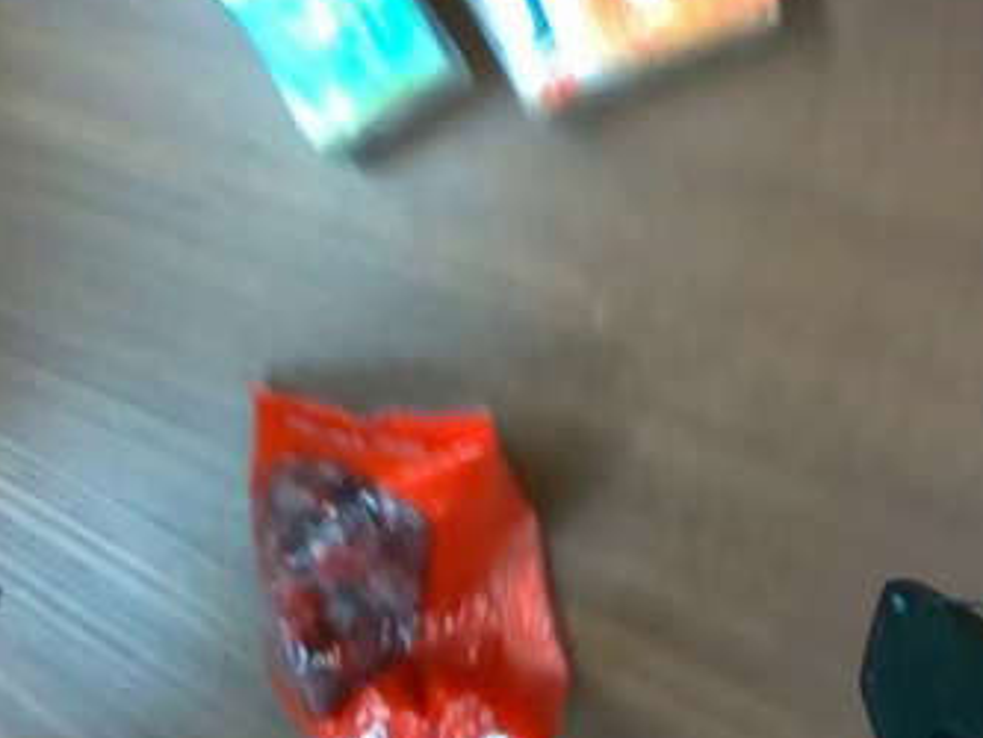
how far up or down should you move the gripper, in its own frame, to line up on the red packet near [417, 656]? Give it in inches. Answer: 5.8 down
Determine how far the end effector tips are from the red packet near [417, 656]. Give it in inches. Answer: 7.9
